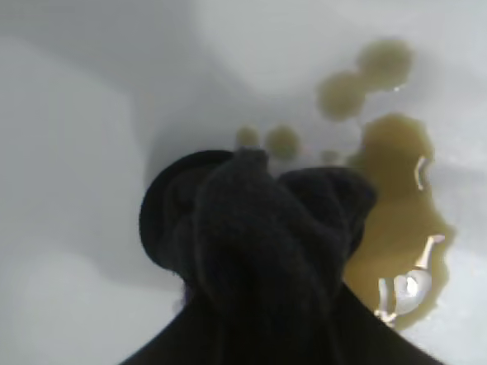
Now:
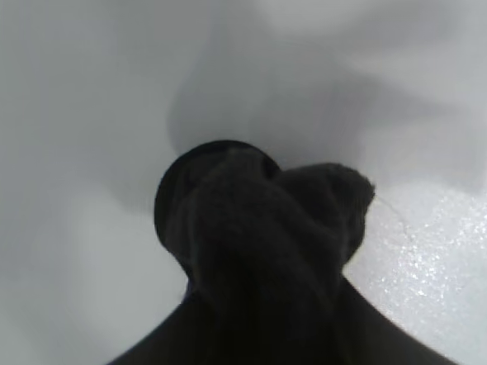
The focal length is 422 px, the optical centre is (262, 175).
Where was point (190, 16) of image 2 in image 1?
out of view
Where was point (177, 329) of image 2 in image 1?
on the gripper
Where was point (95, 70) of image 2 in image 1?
out of view
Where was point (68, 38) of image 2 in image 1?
out of view
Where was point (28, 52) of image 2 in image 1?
out of view
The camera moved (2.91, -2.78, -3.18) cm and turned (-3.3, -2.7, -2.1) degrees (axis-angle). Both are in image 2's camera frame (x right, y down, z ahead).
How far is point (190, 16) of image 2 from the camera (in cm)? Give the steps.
Match in image 1: out of view, so can't triangulate
Estimated depth: about 13.8 cm
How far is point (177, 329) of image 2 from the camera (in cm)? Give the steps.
Match in image 1: it moves with the camera, so can't triangulate
Estimated depth: about 8.0 cm
